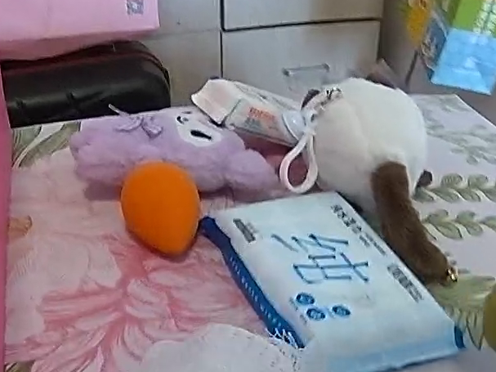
Suppose the orange ball at (x=158, y=195) is dragged straight away from the blue tissue pack at (x=326, y=284). Which way does it move in the camera's view, left or right?
Answer:
left
If the blue tissue pack at (x=326, y=284) drifted to the right in the image and the orange ball at (x=158, y=195) didn't move, would the two get closer horizontally?
Answer:
no
Reading the picture as a north-up map, is the lilac plush at (x=185, y=136) further north than the blue tissue pack at (x=326, y=284)?
Answer:
yes
